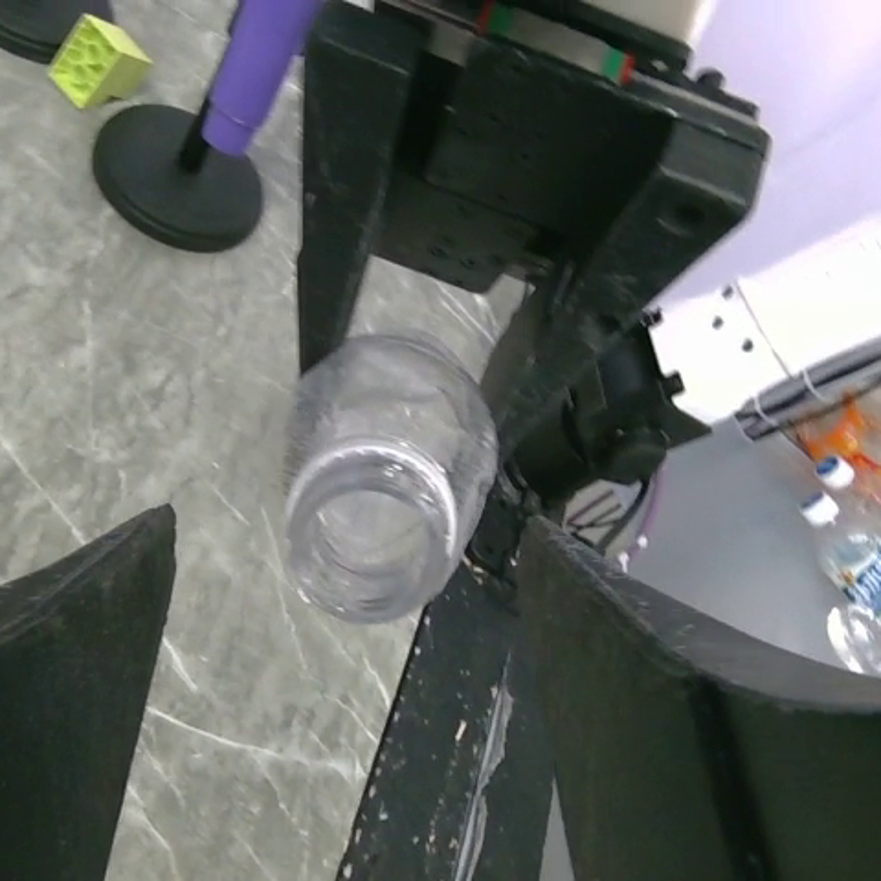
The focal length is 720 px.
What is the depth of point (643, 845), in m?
0.081
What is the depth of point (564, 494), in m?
0.512
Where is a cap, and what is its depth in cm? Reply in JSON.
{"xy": [821, 509], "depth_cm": 69.8}
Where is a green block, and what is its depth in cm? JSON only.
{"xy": [98, 65], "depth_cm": 45.9}
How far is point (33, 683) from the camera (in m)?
0.088
